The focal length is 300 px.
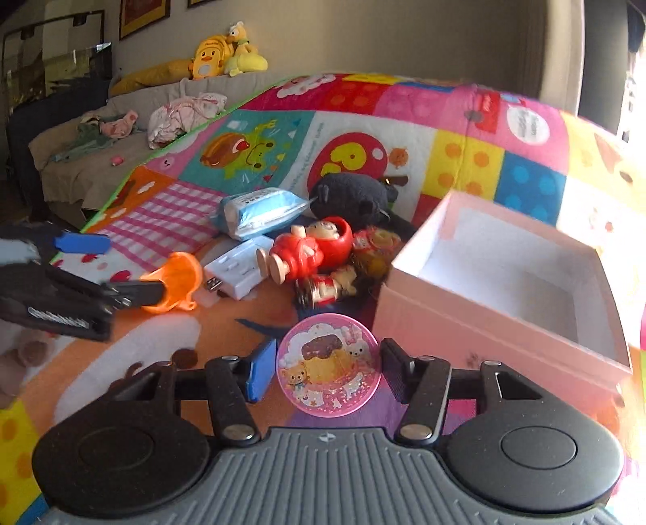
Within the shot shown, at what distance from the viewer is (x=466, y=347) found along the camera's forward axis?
0.177 m

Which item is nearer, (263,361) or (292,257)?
(263,361)

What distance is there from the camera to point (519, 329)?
15.1cm

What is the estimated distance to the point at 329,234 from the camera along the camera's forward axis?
267mm

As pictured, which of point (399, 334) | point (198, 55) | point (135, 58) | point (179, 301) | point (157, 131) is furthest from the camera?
point (135, 58)

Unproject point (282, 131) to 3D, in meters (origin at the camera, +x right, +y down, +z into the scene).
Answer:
(-0.076, -0.241, 0.471)

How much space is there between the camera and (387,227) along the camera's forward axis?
33.5cm

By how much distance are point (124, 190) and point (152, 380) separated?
529mm

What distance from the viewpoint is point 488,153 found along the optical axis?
0.343 metres

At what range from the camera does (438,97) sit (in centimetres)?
38.5

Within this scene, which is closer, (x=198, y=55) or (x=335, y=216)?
(x=335, y=216)

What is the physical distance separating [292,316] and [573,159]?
429 millimetres

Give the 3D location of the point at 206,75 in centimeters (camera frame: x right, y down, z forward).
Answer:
(-61.2, -100.1, 120.1)

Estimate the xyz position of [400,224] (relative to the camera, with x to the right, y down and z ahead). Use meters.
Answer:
(0.086, -0.057, 0.341)

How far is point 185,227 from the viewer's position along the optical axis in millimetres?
361

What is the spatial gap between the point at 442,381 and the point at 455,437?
1.04 inches

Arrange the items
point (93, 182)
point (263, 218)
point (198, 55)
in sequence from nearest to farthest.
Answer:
1. point (263, 218)
2. point (93, 182)
3. point (198, 55)

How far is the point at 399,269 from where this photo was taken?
0.618 feet

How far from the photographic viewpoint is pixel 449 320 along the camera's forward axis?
0.579ft

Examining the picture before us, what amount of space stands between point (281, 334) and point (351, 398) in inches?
4.81

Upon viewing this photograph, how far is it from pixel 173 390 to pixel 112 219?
1.500 feet

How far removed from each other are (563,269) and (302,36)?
138.3 cm

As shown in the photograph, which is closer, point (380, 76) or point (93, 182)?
point (380, 76)
